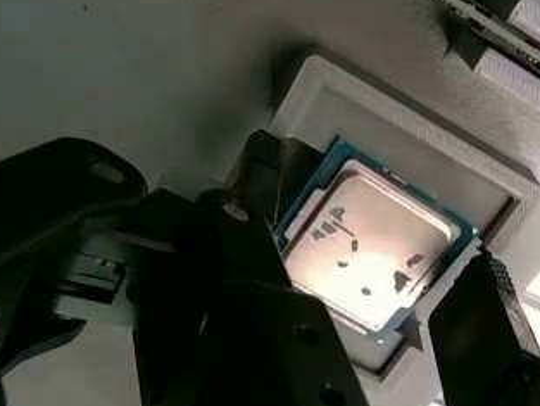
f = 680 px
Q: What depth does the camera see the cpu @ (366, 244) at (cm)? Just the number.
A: 14.8
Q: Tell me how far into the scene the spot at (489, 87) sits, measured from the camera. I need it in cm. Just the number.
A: 14.6
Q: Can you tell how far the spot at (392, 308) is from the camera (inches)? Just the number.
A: 6.0
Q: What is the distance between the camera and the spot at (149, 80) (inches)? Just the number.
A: 6.0
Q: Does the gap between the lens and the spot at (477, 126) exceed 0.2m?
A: No.
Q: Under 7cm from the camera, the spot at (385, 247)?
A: No.
